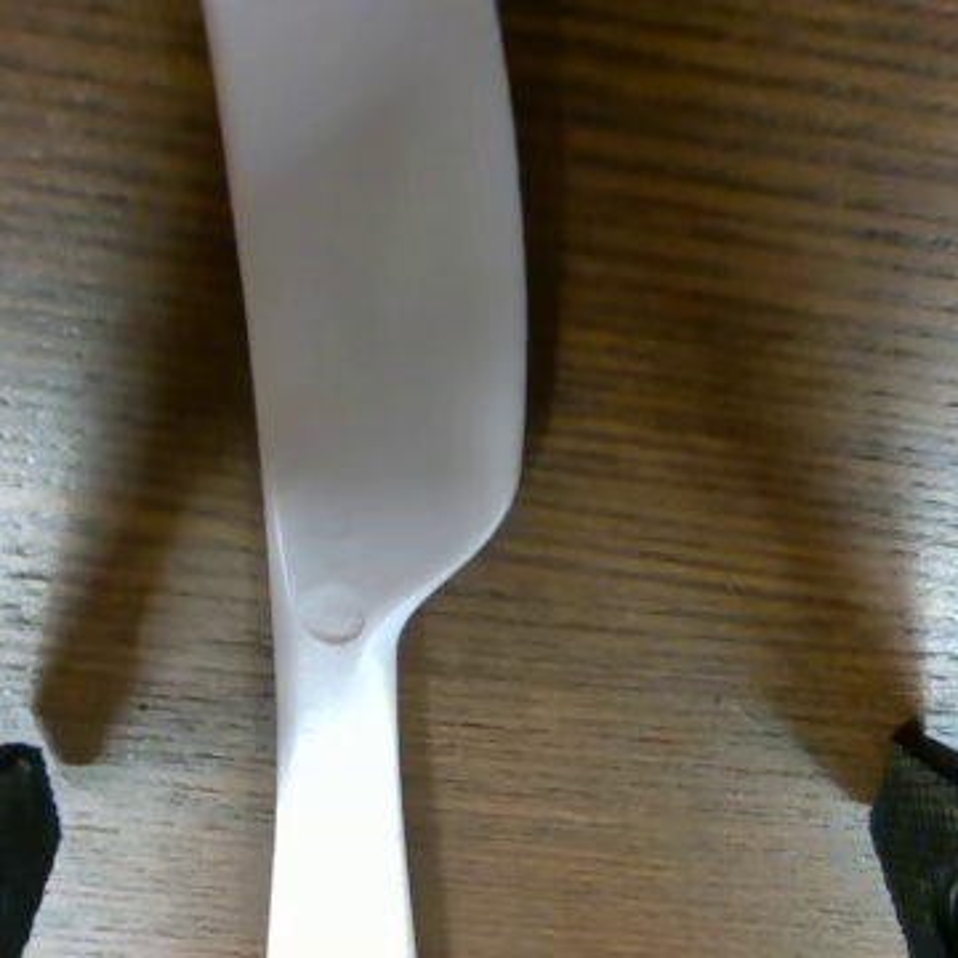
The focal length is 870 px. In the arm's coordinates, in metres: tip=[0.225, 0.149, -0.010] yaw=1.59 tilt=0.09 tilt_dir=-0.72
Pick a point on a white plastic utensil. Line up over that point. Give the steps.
White plastic utensil: pixel (365, 91)
Spot straight below the gripper: (465, 765)
Offset right in the image: about -0.008 m
Offset up in the image: about 0.070 m
Image right, in the arm's axes = (cos(yaw), sin(yaw)) = (cos(1.59), sin(1.59)) = (-0.019, 1.000)
Image up, in the arm's axes = (-sin(yaw), cos(yaw)) = (-1.000, -0.019)
Move = offset right * image right + offset up * image up = -0.008 * (-0.019, 1.000) + 0.070 * (-1.000, -0.019) = (-0.070, -0.009) m
Target = tip + move = (0.225, 0.149) + (-0.070, -0.009) = (0.155, 0.140) m
Length of the move = sqrt((-0.070)^2 + (-0.009)^2) = 0.071 m
Lined up already (within 0.02 m)? 0.071 >= 0.02, so no
